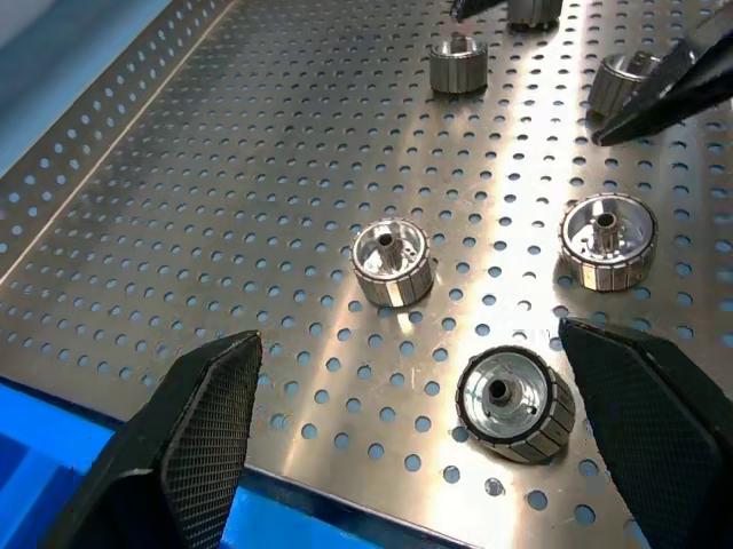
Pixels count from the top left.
> Give me the difference in range between point (317, 37) and point (631, 363), the first being farther.
35.6 cm behind.
> From the camera, how far is point (360, 446)?
Depth: 20.9 cm.
> Which is farther from the spot the photo was taken from, point (259, 138) or point (30, 434)?
Point (259, 138), I'd say.
> Is point (687, 64) less than 34 cm away from where the picture was taken? Yes or no?
Yes
> Give me the range from the camera to point (659, 249).
It's roughly 22.8 cm from the lens.
